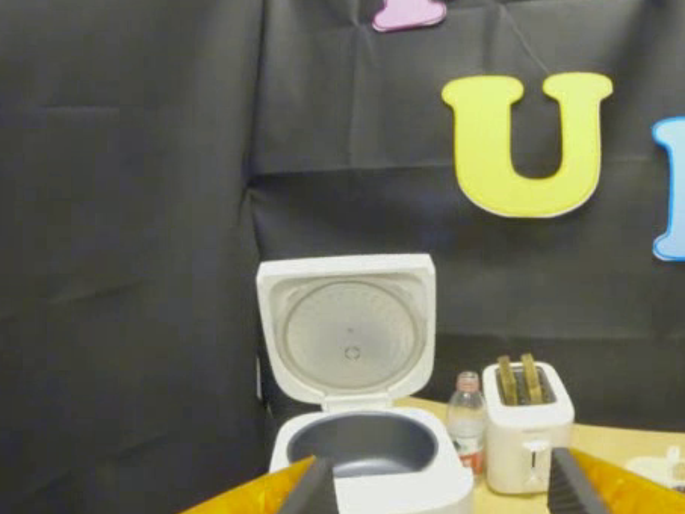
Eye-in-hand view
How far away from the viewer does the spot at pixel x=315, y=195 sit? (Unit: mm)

Maybe 1199 millimetres.

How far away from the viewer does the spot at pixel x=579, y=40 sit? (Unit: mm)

Maybe 835 millimetres.

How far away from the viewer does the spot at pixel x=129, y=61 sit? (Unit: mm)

Maybe 945 millimetres.

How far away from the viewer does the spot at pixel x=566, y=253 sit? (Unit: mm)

Maybe 909 millimetres.

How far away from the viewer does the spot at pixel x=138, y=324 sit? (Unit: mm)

Maybe 990 millimetres.

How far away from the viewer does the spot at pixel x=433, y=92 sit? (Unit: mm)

Maybe 1026 millimetres.

